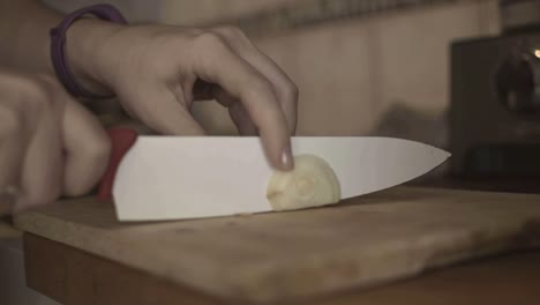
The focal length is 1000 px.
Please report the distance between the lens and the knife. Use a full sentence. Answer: The depth of the knife is 0.582 meters.
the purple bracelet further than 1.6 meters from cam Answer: no
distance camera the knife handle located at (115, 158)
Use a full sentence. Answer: From the viewpoint of this photo, the knife handle located at (115, 158) is 0.594 meters away.
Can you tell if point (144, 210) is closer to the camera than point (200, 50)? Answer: yes
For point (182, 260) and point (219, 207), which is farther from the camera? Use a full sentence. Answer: Depth comparison of point (182, 260) and point (219, 207): the farther is point (219, 207).
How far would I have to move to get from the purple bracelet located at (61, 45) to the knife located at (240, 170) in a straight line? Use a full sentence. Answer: The segment joining the purple bracelet located at (61, 45) and the knife located at (240, 170) has a length of 0.208 meters.
